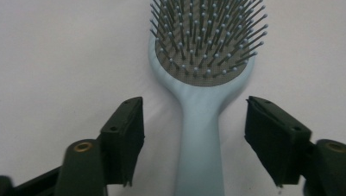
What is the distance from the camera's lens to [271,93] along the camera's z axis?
13.0 centimetres

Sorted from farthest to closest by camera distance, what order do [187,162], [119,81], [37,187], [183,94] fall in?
1. [119,81]
2. [183,94]
3. [187,162]
4. [37,187]

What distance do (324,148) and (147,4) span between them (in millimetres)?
156

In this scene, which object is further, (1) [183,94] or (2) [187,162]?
(1) [183,94]

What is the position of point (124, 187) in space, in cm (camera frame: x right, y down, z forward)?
(-2.8, 5.2, 10.8)

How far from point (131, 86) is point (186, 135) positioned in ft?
0.202

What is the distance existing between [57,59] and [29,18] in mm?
51

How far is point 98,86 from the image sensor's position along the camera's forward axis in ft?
0.433

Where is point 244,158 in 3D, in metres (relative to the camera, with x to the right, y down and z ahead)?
(0.044, 0.037, 0.114)

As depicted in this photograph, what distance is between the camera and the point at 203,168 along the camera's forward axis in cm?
8.1

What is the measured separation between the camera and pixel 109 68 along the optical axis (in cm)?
13.7

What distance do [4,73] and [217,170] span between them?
0.160m

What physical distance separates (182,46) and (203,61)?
1.3 centimetres

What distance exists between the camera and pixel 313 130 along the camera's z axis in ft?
0.393

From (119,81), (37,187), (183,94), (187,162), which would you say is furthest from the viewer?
(119,81)

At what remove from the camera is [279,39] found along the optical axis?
147 millimetres

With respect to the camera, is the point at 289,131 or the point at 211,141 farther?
the point at 211,141

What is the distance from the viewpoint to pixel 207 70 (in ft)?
0.315

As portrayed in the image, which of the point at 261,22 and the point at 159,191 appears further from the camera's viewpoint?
the point at 261,22

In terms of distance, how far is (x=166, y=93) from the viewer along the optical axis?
13.0 centimetres

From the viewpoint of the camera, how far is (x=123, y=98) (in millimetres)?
129

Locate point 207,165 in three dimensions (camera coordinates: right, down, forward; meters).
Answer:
(0.015, 0.029, 0.081)

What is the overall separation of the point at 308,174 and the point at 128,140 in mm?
65
